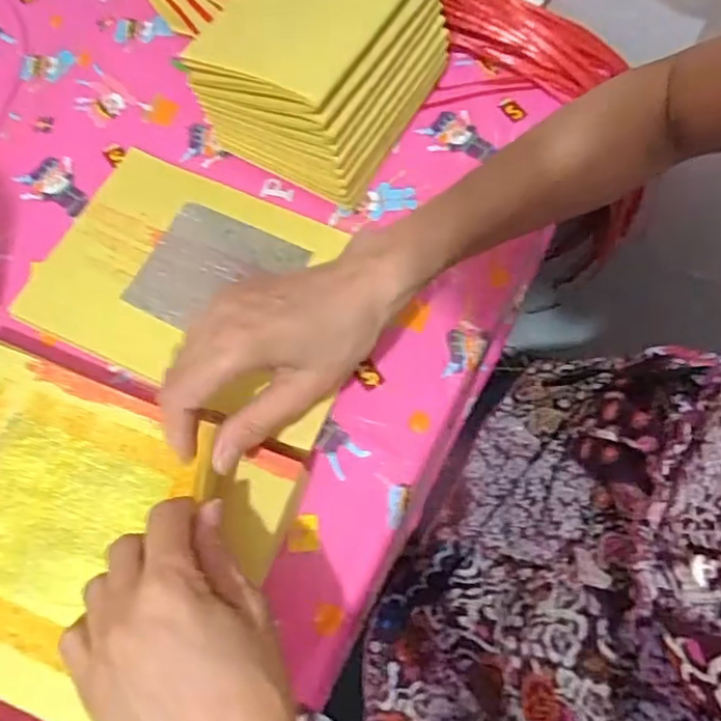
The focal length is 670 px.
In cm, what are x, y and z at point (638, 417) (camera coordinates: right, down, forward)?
(18.8, 3.6, 47.5)

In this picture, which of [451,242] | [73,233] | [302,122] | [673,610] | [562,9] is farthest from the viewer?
[562,9]

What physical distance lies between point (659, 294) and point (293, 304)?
645 millimetres

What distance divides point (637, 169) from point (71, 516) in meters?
0.370

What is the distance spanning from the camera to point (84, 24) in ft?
1.812

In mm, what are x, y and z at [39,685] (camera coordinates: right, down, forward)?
(-163, 163, 349)

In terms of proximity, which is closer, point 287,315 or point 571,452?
point 287,315

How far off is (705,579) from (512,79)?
388 mm

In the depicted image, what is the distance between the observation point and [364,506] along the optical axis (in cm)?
42.2

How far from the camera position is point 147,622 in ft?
0.903

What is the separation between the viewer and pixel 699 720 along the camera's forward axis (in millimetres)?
309

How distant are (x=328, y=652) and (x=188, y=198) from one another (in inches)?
12.46

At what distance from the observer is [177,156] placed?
50.1 centimetres

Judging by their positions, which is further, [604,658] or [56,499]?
[604,658]

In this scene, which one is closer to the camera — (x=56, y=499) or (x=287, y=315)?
(x=287, y=315)

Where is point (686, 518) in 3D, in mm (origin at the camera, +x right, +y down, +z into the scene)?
(151, 72, 331)

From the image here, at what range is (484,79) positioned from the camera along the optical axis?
0.530 meters

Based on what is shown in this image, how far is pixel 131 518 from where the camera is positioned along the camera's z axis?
0.376m

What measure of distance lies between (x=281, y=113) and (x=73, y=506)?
0.888 ft

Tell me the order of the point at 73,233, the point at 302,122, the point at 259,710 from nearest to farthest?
the point at 259,710 < the point at 302,122 < the point at 73,233

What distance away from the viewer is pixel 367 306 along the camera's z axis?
34.1cm

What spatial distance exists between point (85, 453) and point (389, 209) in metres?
0.266

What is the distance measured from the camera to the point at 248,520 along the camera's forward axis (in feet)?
1.299
